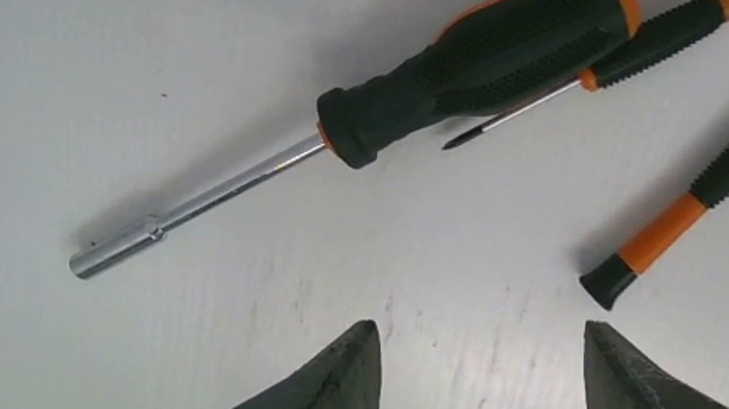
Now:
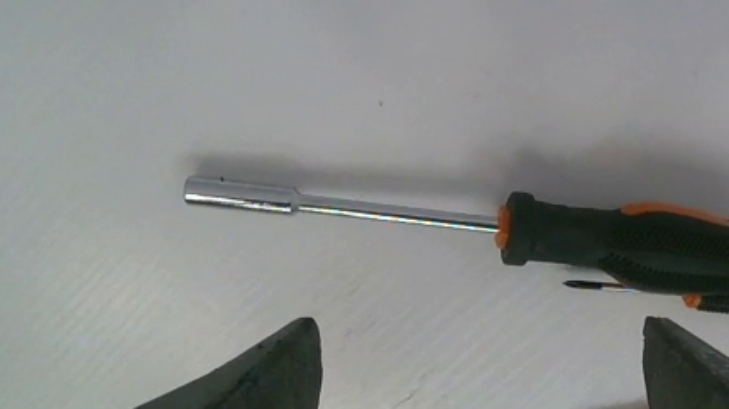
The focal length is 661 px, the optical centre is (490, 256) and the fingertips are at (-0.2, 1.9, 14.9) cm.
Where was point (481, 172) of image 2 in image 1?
[291, 94]
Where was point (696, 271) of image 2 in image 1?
[533, 56]
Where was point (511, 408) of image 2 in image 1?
[492, 290]
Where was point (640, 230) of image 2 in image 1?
[449, 53]
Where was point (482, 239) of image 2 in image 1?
[326, 157]
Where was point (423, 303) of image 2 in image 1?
[334, 243]
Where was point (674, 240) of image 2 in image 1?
[487, 41]
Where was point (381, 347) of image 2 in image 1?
[332, 301]
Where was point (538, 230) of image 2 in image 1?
[350, 121]
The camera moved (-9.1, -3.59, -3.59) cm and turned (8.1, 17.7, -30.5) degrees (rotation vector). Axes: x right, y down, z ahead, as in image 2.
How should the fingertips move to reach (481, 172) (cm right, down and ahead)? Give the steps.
In image 1: (291, 94)
Lens distortion: small
Corrected for the turn = (291, 94) rotated by (-8.1, -17.7, 30.5) degrees = (164, 31)
Shift in x = 164 − 481 = -317 px
Pixels from centre = 164 − 490 = -326 px
Depth = (focal length × move right − pixels from centre × move ahead) / shift = (661 × (-9.1) − (-326) × (-3.59)) / (-317) = (-6015.1 − 1170.34) / (-317) = -7185.44 / (-317) = 22.7 cm
Right of the camera = (x − centre x) × depth / focal length = (481 − 490) × 22.7 / 661 = -0.3 cm
Down from the camera = (y − centre y) × depth / focal length = (172 − 256) × 22.7 / 661 = -2.9 cm
Offset = (right, down, depth) − fingertips = (-0.3, -2.9, 22.7) − (-0.2, 1.9, 14.9) = (-0.1, -4.8, 7.8) cm
Would closing now pinch that exact spot? no
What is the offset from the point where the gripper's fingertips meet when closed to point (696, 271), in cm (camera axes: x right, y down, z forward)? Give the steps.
In image 1: (533, 56)
Lens distortion: small
Corrected for the turn = (533, 56) rotated by (-8.1, -17.7, 30.5) degrees = (408, 145)
Shift in x = 408 − 696 = -288 px
Pixels from centre = 408 − 490 = -82 px
Depth = (focal length × move right − pixels from centre × move ahead) / shift = (661 × (-9.1) − (-82) × (-3.59)) / (-288) = (-6015.1 − 294.38) / (-288) = -6309.48 / (-288) = 21.9 cm
Right of the camera = (x − centre x) × depth / focal length = (696 − 490) × 21.9 / 661 = 6.8 cm
Down from the camera = (y − centre y) × depth / focal length = (271 − 256) × 21.9 / 661 = 0.5 cm
Offset = (right, down, depth) − fingertips = (6.8, 0.5, 21.9) − (-0.2, 1.9, 14.9) = (7.0, -1.4, 7.0) cm
Would closing now pinch that exact spot? no
